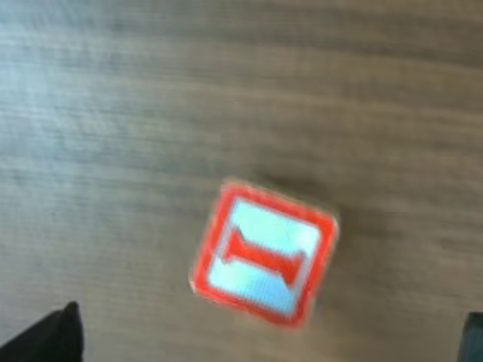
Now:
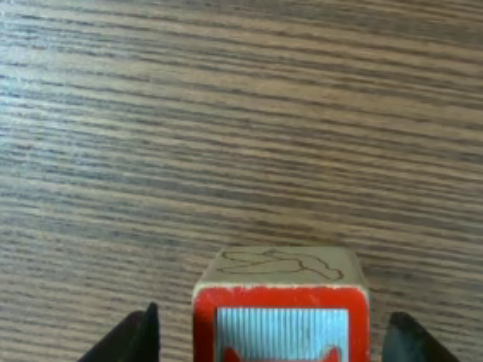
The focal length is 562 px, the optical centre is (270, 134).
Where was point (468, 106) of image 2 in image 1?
[438, 107]
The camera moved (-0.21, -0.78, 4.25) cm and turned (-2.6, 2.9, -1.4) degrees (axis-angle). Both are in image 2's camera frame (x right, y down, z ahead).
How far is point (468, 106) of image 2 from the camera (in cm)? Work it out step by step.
In image 1: (438, 107)
Lens distortion: small
Without the rotation = (438, 107) rotated by (2.6, -2.9, 1.4) degrees = (409, 86)
Parallax in x = 409 - 468 = -59 px
Pixels from centre = 409 - 270 = 139 px
Depth = (focal length * move right - pixels from centre * move ahead) / parallax = (562 * (-0.21) - 139 * 4.25) / (-59) = (-118.02 - 590.75) / (-59) = -708.77 / (-59) = 12.0 cm
